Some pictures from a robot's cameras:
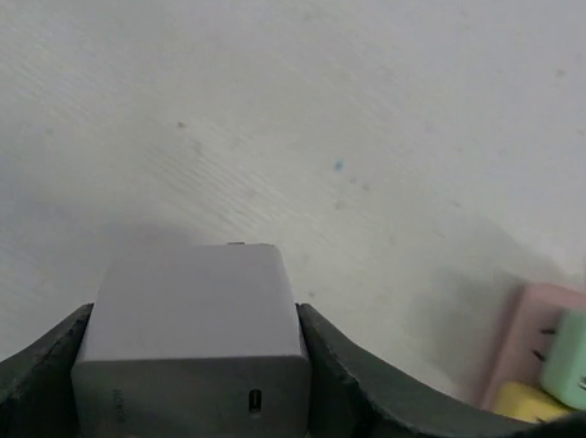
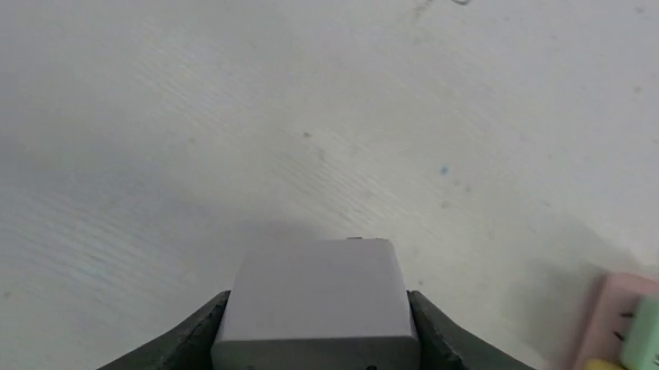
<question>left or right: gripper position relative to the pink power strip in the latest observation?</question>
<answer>Left.</answer>
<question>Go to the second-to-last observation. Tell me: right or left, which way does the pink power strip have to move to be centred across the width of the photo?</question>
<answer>Left.</answer>
